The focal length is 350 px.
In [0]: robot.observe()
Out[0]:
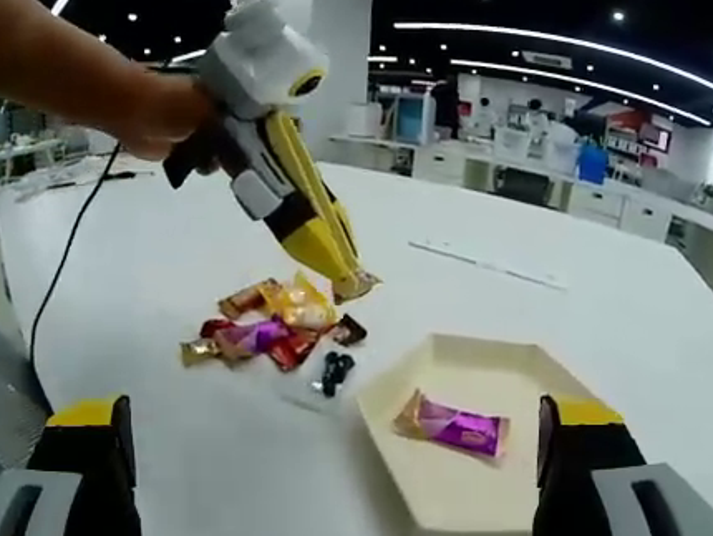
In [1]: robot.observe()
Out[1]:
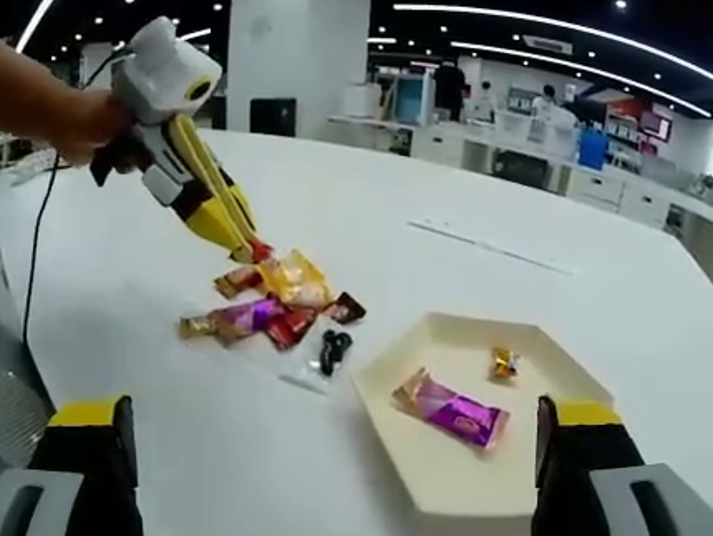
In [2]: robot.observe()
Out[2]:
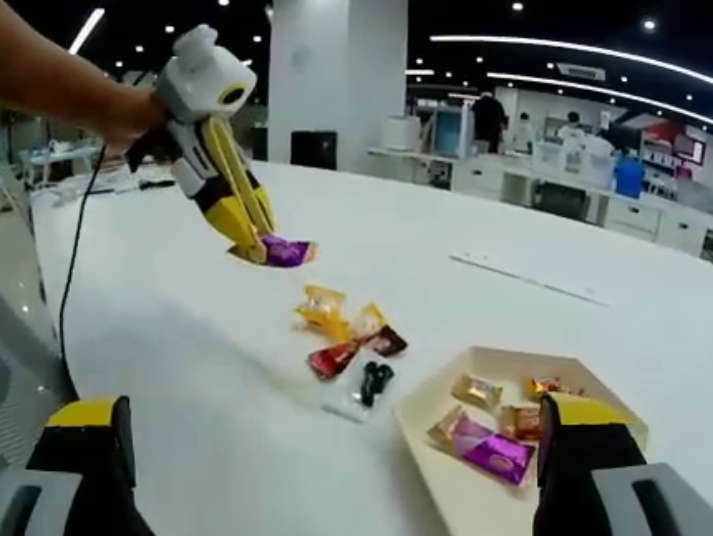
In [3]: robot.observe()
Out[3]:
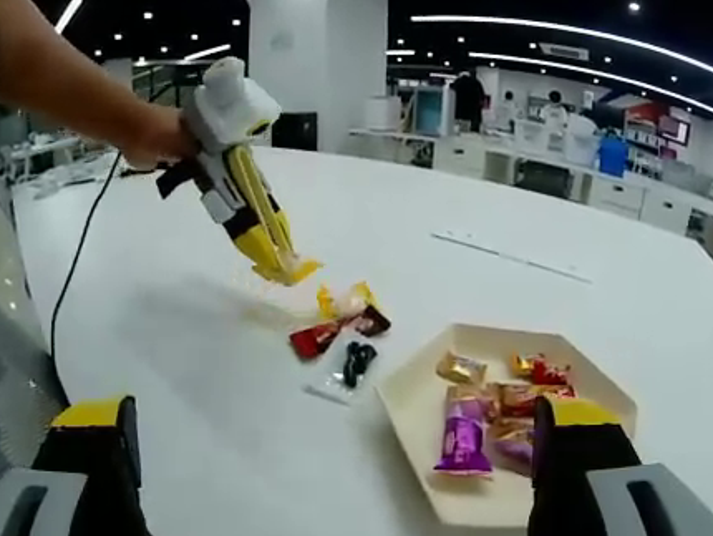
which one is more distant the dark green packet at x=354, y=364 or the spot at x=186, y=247 The spot at x=186, y=247.
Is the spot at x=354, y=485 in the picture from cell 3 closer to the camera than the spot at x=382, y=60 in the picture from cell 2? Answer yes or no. Yes.
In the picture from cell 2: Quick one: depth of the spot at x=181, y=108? Approximately 0.25 metres.
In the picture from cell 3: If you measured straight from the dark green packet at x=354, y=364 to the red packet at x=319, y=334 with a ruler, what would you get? Approximately 0.05 metres.
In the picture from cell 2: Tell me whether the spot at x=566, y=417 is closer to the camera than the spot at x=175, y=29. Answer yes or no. Yes.
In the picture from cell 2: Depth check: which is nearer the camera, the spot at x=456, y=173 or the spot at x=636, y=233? The spot at x=636, y=233.
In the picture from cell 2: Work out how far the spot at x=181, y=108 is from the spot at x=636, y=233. Approximately 2.46 metres.
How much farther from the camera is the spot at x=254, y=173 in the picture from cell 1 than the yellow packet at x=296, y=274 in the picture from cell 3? 0.51 metres.
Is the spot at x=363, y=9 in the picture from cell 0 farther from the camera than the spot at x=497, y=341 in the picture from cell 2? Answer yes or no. Yes.
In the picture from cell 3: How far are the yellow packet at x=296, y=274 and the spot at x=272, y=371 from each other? Approximately 0.10 metres.
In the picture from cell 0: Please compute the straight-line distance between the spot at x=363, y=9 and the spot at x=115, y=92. Approximately 3.79 metres.
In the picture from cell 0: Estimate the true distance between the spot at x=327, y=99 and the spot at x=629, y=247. Approximately 2.83 metres.
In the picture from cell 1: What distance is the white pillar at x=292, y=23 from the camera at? Approximately 2.46 metres.
